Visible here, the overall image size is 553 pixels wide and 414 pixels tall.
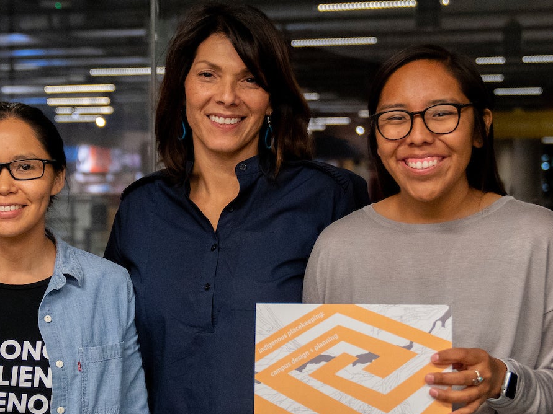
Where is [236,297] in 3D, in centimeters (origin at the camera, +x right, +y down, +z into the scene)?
(-8, 18, 209)

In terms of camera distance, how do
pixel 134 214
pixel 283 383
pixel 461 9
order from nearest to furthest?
pixel 283 383
pixel 134 214
pixel 461 9

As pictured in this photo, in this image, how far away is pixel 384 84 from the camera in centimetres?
207

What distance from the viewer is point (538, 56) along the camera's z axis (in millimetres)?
2993

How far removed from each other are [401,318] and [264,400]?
287 millimetres

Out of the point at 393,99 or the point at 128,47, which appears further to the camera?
the point at 128,47

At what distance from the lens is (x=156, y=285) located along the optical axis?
2.16m

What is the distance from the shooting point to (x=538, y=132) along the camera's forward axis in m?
2.92

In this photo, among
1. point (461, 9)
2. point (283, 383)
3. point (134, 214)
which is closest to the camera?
point (283, 383)

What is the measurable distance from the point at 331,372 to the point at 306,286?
24cm

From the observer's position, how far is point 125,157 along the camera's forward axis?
3278 mm

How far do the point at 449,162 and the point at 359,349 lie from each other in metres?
0.38

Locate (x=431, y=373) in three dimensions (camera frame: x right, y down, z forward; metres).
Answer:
(0.26, 0.28, 1.82)

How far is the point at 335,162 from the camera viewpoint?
290 centimetres

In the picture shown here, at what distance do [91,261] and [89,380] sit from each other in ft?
0.80

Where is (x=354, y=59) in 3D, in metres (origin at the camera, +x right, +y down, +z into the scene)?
(0.22, -0.42, 3.06)

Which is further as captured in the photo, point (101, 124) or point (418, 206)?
point (101, 124)

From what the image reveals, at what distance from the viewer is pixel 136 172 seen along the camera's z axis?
3277 mm

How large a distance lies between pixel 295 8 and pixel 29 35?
84cm

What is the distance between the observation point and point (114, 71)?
3.29 meters

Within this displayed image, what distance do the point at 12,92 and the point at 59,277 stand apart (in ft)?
4.82

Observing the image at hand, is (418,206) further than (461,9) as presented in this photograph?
No

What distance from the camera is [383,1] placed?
310 centimetres
